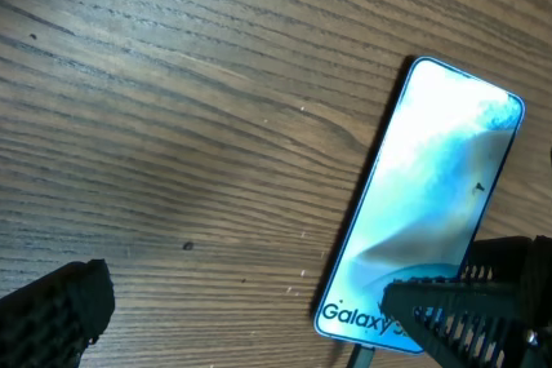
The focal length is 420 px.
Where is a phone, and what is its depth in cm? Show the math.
Location: (457, 116)
Opposite edges: (362, 344), (472, 76)
Apparent span = sqrt((472 - 362)**2 + (344 - 76)**2) = 290 px
Physical span ~ 16.2 cm
Distance = focal length * physical span / apparent span = 420 * 16.2 / 290 = 23.5 cm
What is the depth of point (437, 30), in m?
0.228
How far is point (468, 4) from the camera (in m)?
0.237
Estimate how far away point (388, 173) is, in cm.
22.1
